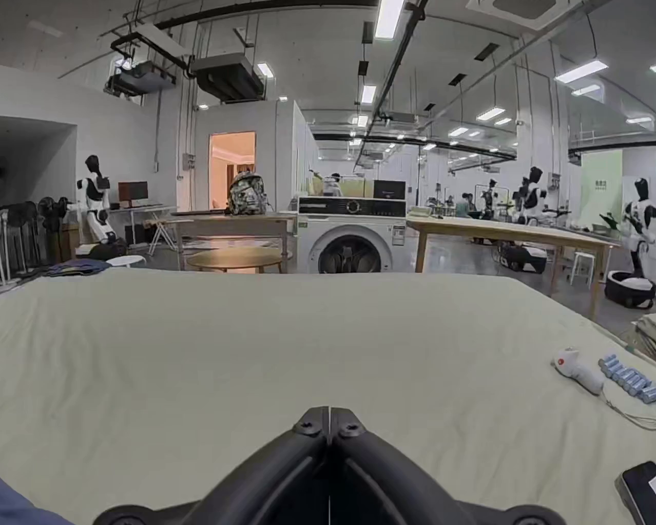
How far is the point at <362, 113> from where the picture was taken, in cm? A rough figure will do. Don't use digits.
eight hundred centimetres

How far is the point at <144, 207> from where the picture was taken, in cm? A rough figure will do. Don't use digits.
four hundred eighty-two centimetres

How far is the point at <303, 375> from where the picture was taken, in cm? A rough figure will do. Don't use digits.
forty-five centimetres

